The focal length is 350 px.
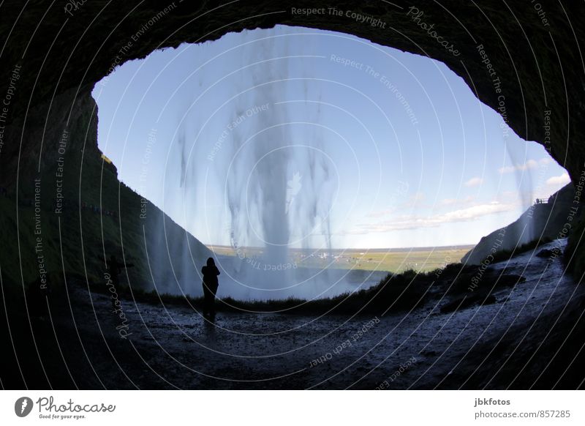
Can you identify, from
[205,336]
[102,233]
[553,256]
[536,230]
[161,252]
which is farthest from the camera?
[161,252]

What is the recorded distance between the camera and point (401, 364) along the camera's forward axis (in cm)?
894

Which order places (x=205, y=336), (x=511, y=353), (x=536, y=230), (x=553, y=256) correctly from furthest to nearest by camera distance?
(x=536, y=230)
(x=553, y=256)
(x=205, y=336)
(x=511, y=353)

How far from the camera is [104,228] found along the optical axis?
35406mm

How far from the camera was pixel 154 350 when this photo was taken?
10664 millimetres

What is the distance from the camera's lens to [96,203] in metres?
38.0

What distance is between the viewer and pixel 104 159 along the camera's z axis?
147 feet

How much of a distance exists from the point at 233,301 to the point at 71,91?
13.5 meters

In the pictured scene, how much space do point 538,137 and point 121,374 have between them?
54.6ft

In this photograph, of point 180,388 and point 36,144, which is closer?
point 180,388

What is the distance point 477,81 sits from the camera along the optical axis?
15.1 m

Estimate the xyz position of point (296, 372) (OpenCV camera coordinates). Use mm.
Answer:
(106, 4222, 9305)

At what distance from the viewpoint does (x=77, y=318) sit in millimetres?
13570

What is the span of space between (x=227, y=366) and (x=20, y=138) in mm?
12747

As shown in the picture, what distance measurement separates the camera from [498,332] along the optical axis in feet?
30.7

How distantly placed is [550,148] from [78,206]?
3568cm

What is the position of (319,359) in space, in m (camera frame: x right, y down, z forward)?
(0.80, 4.25, 10.25)

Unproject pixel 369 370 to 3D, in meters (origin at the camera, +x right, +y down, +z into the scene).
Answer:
(1.95, 3.96, 8.88)

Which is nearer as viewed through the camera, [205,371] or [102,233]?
[205,371]

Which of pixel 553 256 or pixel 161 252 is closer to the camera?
pixel 553 256

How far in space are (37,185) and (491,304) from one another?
26671mm

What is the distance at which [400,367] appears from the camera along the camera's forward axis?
28.9ft

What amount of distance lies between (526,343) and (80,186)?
1473 inches
